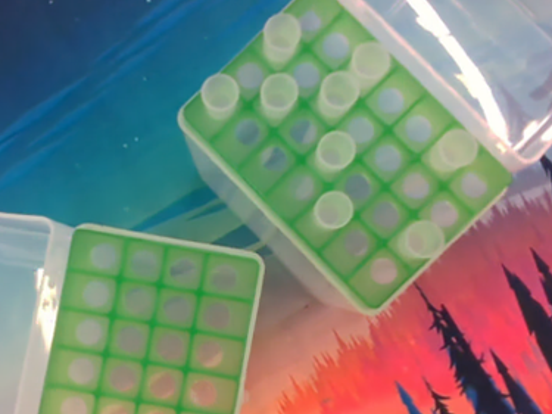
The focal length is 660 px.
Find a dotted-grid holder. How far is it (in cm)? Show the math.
Location: (159, 298)
Endpoints: (50, 352), (241, 386)
Span in the image = sqrt((241 - 50)^2 + (386 - 352)^2) = 194 px
True span: about 8.4 cm
Depth = focal length * true span / span in the image = 660 * 8.4 / 194 = 28.6 cm
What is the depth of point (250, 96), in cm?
28.6
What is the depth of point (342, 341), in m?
0.417
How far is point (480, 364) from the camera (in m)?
0.414
